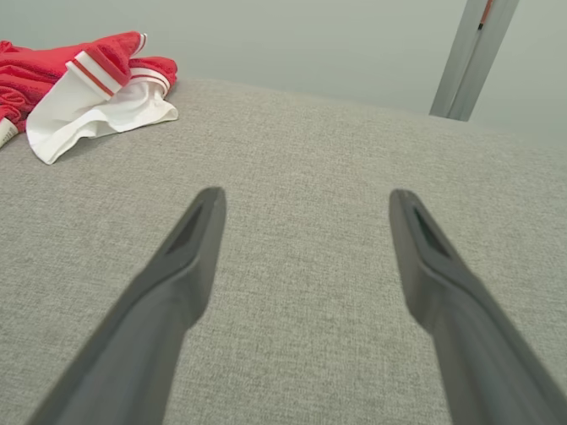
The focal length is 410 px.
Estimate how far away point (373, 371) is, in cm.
19.5
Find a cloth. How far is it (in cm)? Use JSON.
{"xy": [105, 101], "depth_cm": 33.4}
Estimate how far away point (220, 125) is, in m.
0.361
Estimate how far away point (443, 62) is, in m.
0.706
